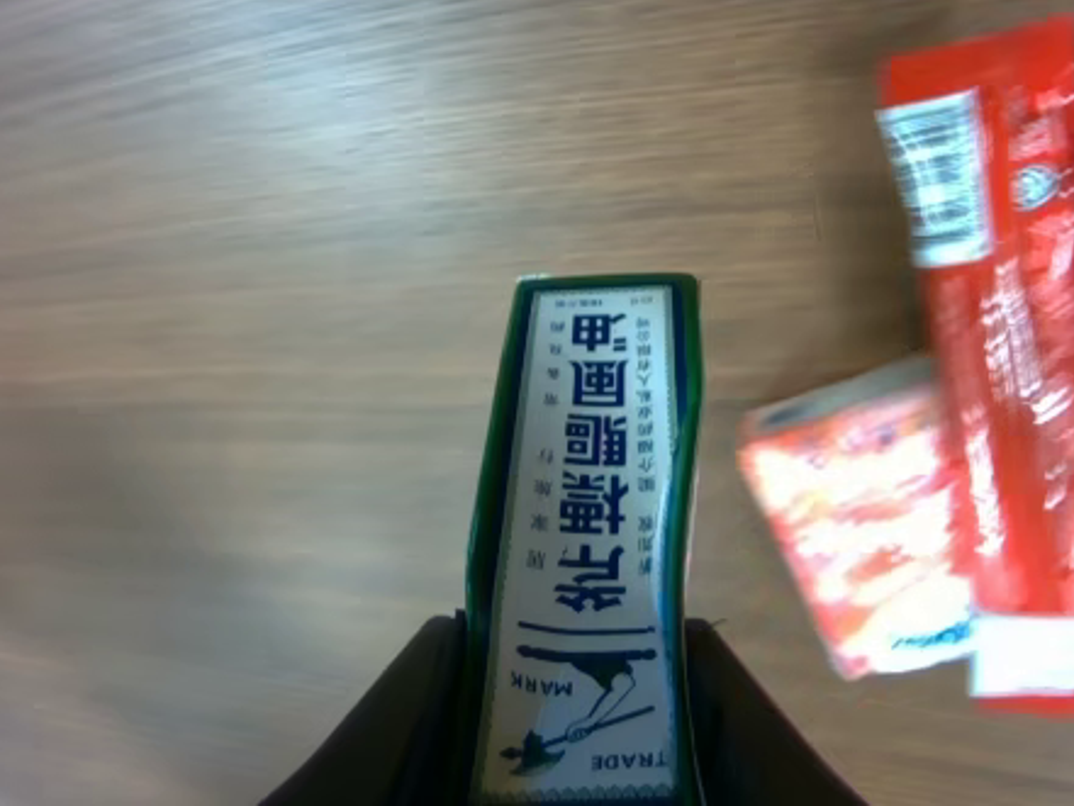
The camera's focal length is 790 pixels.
**What does the barcode at (929,127) measure lengthwise?**
0.03 m

**Checking: how far is the barcode at (929,127) from the red packet at (982,120)?**
0.01 m

